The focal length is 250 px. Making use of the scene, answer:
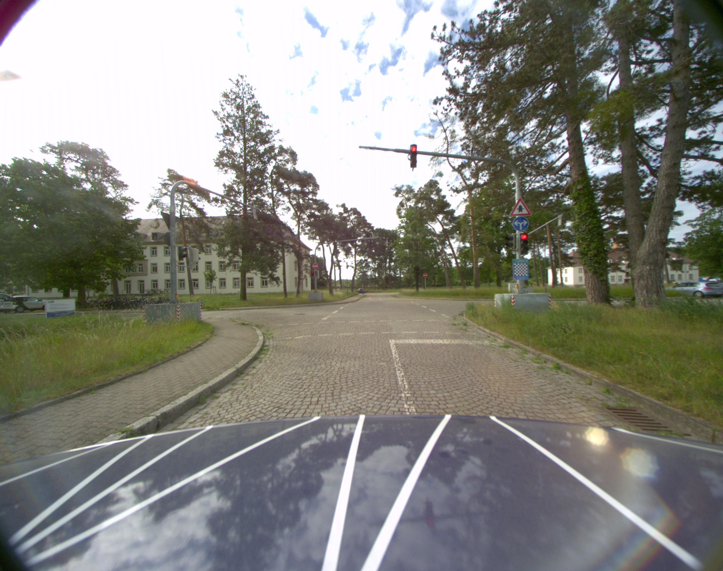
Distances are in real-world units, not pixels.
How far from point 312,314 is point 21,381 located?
12.6 meters

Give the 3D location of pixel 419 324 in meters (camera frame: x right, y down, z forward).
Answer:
(2.49, 1.59, 11.18)

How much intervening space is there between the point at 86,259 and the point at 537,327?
32.5 metres

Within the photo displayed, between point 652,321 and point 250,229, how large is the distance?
2849 centimetres

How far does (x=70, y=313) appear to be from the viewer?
14550mm

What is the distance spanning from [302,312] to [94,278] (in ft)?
72.5

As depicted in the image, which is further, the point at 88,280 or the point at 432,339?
the point at 88,280

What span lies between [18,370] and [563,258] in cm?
8638

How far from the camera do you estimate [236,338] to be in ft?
29.4

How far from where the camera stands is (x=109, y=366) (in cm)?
484

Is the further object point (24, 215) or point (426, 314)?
point (24, 215)

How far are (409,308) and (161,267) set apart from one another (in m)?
57.3

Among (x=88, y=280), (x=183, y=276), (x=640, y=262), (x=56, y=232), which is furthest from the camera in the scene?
(x=183, y=276)

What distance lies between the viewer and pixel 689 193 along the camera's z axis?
1135 centimetres

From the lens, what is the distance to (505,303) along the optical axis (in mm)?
9946

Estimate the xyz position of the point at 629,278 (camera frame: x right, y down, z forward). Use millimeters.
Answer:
(9949, -358, 9480)

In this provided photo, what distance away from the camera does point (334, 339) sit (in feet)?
27.4

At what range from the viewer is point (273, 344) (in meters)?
8.54

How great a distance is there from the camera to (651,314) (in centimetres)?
860

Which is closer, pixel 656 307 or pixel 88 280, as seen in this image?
pixel 656 307

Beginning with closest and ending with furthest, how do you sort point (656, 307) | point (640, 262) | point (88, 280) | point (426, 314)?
point (656, 307), point (640, 262), point (426, 314), point (88, 280)

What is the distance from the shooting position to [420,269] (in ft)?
144

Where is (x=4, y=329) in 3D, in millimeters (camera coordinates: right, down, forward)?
(-15690, 1798, 11109)
